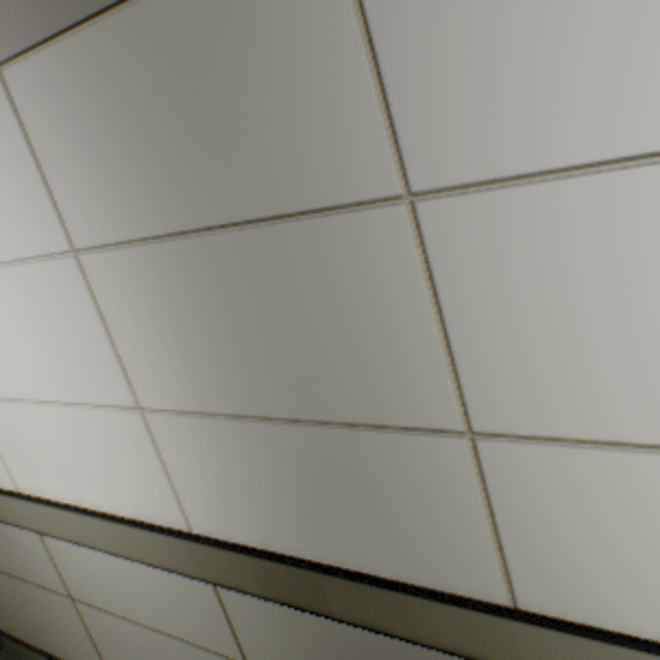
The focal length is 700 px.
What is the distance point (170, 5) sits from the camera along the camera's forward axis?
1312 mm

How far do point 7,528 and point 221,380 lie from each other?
1819mm

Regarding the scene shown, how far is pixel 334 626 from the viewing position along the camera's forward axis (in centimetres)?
200

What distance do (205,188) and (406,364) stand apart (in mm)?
568

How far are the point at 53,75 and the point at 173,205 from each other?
0.43 metres

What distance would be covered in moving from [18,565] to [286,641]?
1588 mm

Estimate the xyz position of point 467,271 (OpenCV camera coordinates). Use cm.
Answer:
(24, -11, 128)

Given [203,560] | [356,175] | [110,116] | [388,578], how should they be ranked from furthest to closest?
[203,560], [388,578], [110,116], [356,175]

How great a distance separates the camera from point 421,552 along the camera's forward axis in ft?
5.51

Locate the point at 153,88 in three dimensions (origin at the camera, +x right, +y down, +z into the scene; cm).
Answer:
(-38, -52, 143)

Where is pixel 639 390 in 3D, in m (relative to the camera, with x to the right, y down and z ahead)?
(0.50, 0.10, 1.23)

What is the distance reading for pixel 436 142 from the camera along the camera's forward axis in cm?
119

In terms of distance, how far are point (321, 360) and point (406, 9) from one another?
740mm

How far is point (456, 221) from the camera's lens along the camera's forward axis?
4.07 ft

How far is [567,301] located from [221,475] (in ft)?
3.65

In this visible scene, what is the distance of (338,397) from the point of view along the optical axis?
5.18 ft

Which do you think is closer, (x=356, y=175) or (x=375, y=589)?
(x=356, y=175)

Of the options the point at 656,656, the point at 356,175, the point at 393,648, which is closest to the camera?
the point at 356,175

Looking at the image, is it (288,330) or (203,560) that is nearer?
(288,330)

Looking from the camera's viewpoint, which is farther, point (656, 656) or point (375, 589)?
point (375, 589)

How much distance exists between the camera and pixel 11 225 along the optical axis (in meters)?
1.91

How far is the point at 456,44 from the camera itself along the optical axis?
1.10 meters

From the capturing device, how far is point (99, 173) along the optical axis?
1631 millimetres
